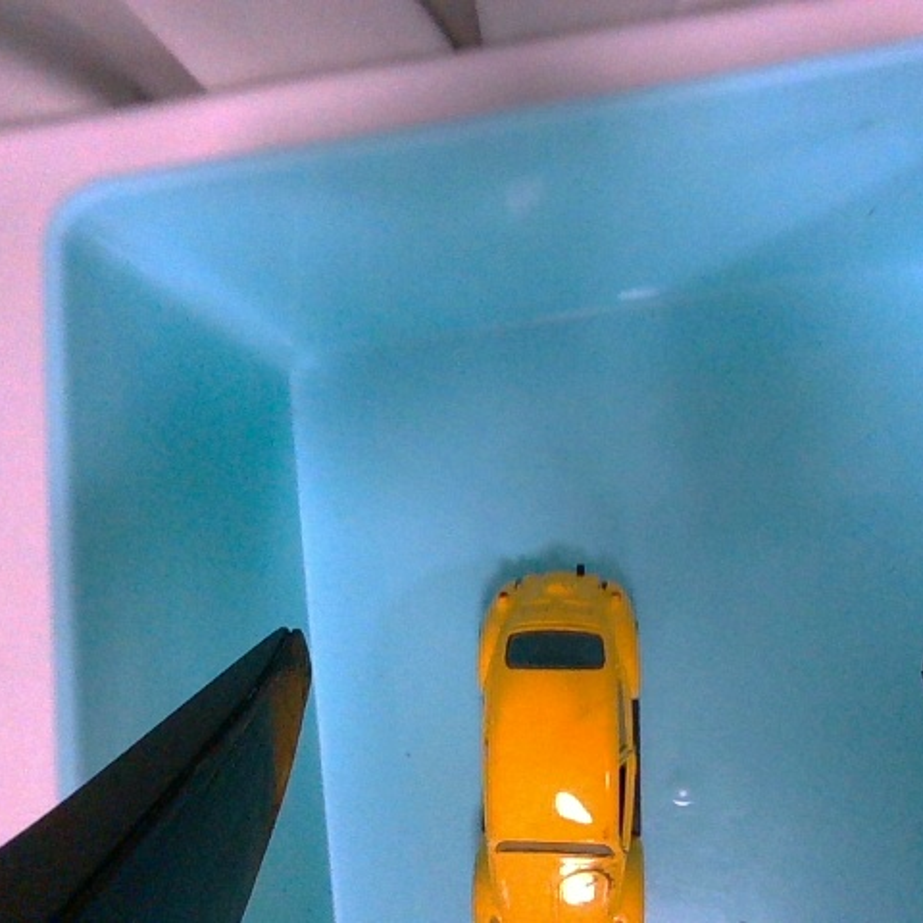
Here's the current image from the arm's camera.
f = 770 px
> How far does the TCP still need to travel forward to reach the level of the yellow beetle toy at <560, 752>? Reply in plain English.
Along the gripper's pointing direction, the yellow beetle toy at <560, 752> lies ahead of the fingertips by 5.4cm.
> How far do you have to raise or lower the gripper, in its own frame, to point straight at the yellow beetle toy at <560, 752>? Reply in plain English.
The TCP, moving up or down in the end effector's frame to center on the yellow beetle toy at <560, 752>, needs to go 8.7cm down.
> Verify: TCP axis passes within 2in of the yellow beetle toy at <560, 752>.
no
